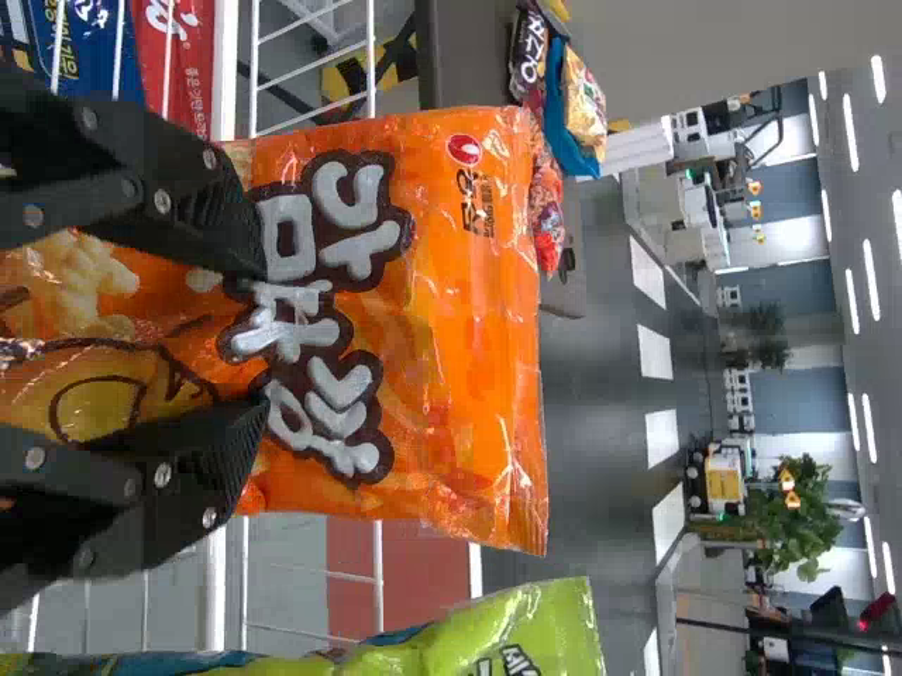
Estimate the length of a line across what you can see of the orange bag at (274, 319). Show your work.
Real size ≈ 12.3 cm
Edge pixels: (274, 137), (274, 510)
Apparent size = 510 - 137 = 373 px
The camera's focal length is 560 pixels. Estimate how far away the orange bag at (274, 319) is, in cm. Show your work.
Distance from the camera = focal length × real size / apparent size = 560 × 12.3 / 373 = 18.5 cm
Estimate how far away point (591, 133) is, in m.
1.270
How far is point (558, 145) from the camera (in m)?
1.283
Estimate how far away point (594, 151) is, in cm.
134.1
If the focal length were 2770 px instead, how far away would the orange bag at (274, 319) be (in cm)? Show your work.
Distance from the camera = focal length × real size / apparent size = 2770 × 12.3 / 373 = 91.3 cm
